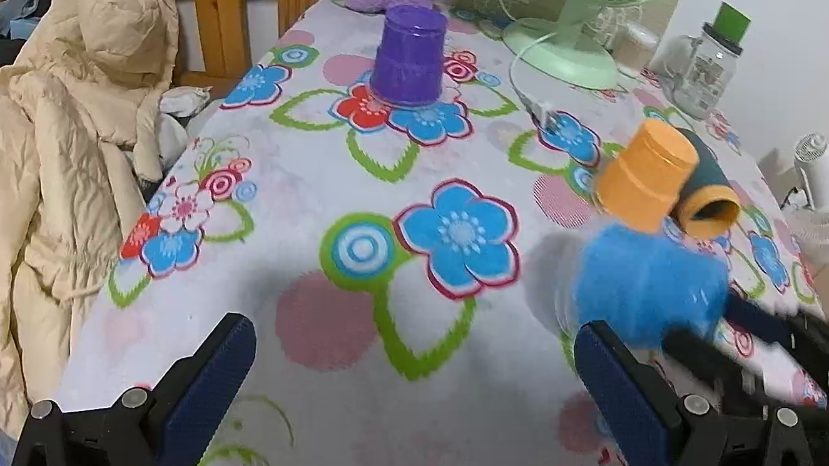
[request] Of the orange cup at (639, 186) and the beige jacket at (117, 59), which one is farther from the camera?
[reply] The more distant is the beige jacket.
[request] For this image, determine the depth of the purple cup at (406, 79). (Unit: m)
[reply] 0.313 m or so.
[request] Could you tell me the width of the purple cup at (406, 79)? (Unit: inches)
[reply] Just about 2.3 in.
